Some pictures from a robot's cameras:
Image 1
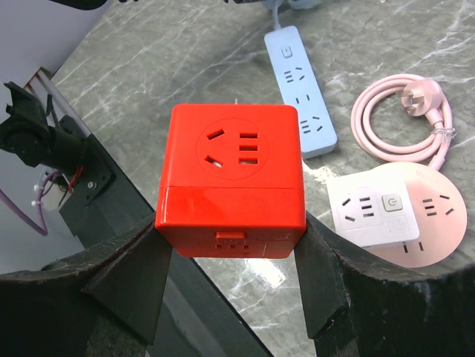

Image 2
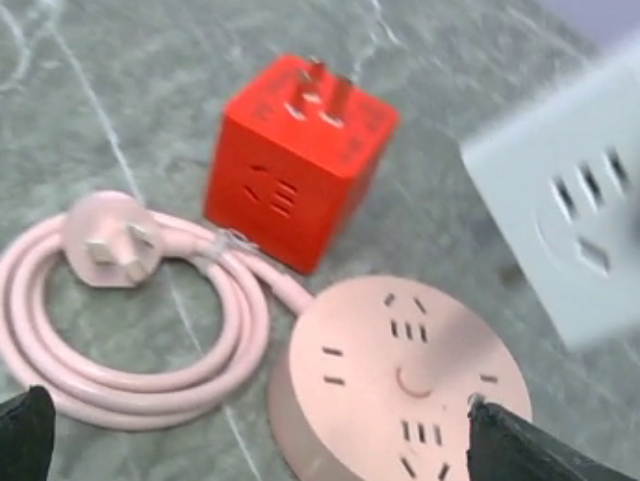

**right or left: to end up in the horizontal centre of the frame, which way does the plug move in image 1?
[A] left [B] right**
[A]

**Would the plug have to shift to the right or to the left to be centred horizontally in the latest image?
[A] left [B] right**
[B]

